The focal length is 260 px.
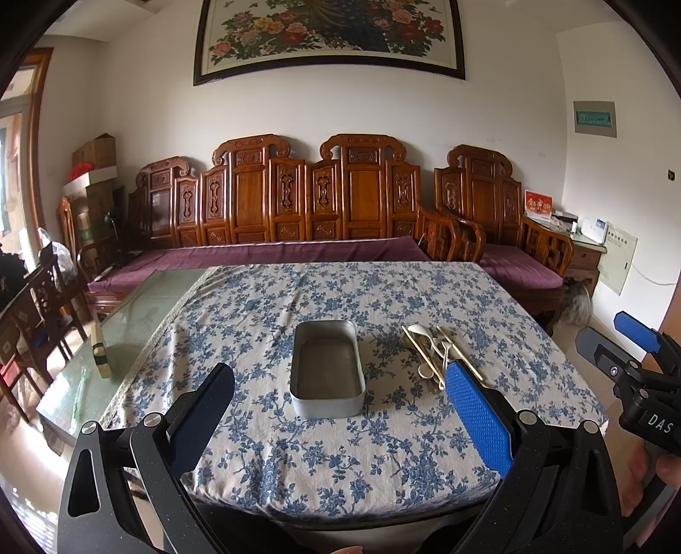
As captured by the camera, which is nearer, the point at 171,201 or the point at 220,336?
the point at 220,336

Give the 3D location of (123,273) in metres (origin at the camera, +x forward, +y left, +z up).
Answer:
(1.174, 1.301, 0.101)

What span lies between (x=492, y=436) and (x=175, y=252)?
5.901ft

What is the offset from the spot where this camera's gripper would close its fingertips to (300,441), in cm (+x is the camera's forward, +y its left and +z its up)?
(22.6, 6.2, -20.1)

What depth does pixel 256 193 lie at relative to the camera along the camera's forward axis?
1.478 metres

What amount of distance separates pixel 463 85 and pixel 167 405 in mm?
2123

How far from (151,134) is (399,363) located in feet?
6.984

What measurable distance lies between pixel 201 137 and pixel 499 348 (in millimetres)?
1933

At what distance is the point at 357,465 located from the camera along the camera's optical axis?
32.0 cm

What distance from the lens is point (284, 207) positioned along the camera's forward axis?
1505mm

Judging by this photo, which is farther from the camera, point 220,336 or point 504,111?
point 504,111

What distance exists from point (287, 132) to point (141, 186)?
45.56 inches

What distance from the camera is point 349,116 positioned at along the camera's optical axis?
53.28 inches

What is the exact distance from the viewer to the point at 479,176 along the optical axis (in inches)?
56.63

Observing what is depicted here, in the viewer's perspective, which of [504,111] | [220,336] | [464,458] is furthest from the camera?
[504,111]

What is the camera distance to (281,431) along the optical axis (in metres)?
0.373

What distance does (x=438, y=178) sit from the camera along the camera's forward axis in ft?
4.800

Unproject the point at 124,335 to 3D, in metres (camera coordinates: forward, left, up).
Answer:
(0.552, 0.616, -0.130)

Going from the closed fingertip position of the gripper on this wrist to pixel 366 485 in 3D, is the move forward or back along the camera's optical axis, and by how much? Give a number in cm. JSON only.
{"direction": "forward", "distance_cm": 16.0}

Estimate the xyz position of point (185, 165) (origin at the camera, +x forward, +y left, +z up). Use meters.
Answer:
(1.398, 1.041, 0.840)

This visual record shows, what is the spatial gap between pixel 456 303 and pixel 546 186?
171.6 cm

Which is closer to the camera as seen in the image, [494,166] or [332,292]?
[332,292]

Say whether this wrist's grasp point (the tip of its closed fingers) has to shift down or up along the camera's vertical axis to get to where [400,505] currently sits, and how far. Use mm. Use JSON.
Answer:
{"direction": "down", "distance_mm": 260}

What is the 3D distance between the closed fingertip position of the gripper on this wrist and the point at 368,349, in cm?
43.8

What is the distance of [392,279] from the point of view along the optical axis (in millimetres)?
839

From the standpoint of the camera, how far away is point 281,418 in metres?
0.394

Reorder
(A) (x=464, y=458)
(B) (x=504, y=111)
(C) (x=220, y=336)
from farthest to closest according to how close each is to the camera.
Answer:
(B) (x=504, y=111), (C) (x=220, y=336), (A) (x=464, y=458)
